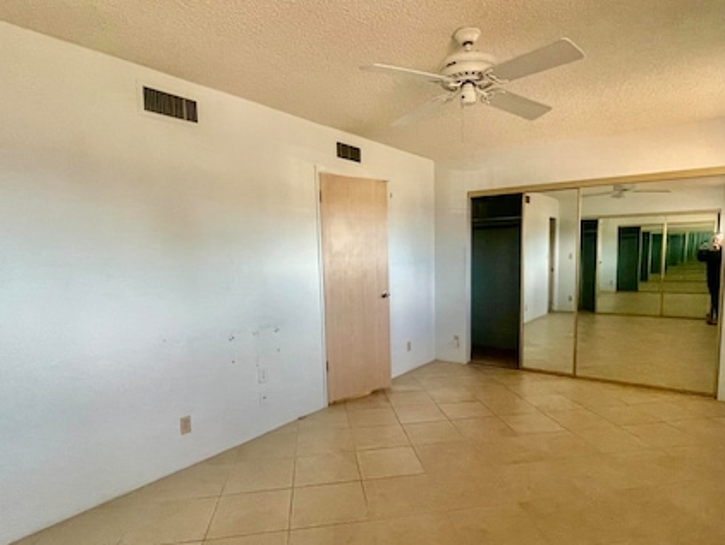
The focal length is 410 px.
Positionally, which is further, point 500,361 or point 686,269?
point 686,269

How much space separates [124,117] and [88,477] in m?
2.09

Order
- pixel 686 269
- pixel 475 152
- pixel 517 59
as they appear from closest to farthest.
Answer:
pixel 517 59 → pixel 475 152 → pixel 686 269

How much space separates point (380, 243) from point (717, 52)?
2912 mm

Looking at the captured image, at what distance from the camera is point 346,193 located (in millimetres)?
3996

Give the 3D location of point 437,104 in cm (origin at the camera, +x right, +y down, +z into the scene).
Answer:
(46, -97, 245)

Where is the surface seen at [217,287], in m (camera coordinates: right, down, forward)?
(-1.02, 0.13, 3.06)

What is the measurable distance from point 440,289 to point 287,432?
2743mm

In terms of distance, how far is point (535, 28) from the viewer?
6.98 feet

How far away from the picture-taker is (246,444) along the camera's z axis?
10.3 ft

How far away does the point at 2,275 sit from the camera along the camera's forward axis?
2.17 meters

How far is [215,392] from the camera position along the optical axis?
302 cm

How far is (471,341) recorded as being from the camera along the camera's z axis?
5407mm

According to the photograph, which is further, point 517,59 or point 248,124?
point 248,124

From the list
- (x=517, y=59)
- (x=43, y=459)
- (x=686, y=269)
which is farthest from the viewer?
(x=686, y=269)

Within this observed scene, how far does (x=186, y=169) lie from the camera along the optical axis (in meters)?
2.89

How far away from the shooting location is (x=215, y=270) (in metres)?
3.05

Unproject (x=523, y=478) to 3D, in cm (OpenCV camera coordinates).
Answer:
(102, 130, 243)

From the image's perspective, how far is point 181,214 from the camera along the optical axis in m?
2.86

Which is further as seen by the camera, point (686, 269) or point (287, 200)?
point (686, 269)

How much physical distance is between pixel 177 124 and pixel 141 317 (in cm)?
126

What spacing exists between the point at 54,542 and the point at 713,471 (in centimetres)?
379

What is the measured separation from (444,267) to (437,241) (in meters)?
0.35
